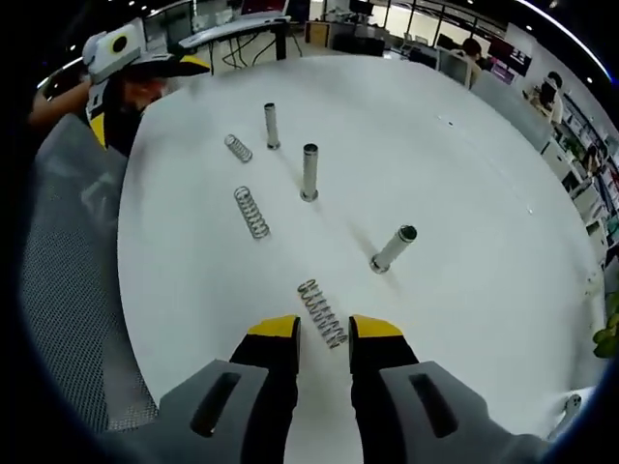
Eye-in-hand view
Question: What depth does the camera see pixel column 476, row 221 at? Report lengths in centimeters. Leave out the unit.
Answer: 19.5

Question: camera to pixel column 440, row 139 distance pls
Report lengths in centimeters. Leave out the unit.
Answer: 27.9

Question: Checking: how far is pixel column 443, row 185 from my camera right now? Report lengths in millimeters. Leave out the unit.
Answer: 220

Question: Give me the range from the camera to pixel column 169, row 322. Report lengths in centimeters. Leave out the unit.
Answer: 12.5

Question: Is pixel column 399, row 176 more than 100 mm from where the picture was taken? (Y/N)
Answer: Y

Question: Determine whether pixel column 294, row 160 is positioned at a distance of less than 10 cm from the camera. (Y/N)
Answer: N

